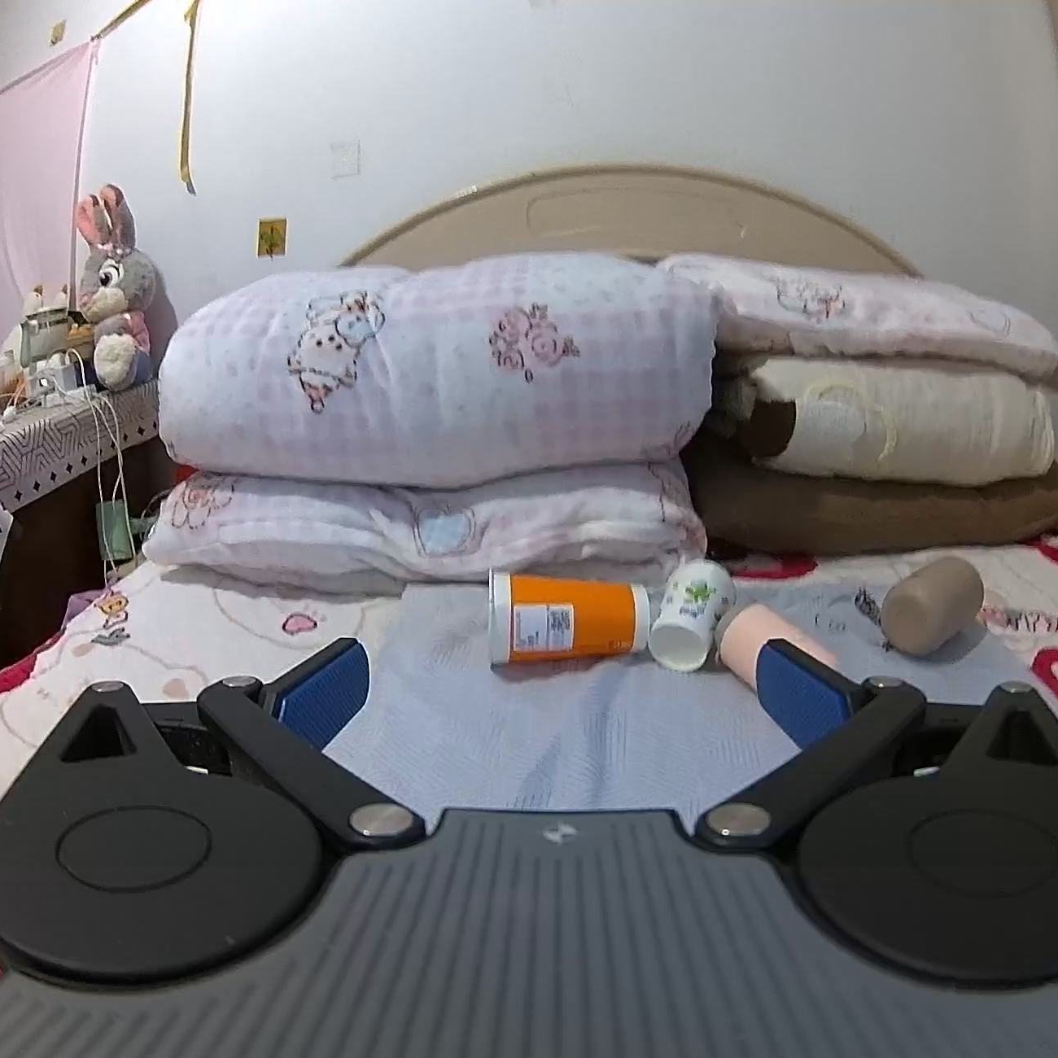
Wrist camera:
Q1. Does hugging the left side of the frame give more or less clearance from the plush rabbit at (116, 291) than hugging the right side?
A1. Less

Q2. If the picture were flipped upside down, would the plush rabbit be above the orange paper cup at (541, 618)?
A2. No

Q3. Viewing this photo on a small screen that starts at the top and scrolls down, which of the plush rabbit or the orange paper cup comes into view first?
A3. The plush rabbit

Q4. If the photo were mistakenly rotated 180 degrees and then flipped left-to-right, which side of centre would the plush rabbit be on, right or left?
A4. Left

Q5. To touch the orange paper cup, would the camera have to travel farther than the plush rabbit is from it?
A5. No

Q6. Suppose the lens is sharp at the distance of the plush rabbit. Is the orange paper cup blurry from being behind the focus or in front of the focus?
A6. In front of the focus

